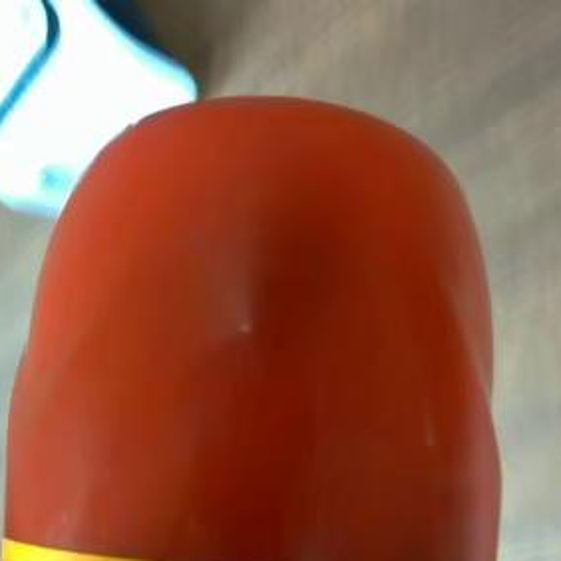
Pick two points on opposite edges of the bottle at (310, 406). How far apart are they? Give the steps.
True size ~ 5.5 cm
Endpoints: (12, 406), (488, 406)
Apparent size = 488 - 12 = 476 px
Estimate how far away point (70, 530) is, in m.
0.066
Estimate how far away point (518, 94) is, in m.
0.221
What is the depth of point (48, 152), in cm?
26.6
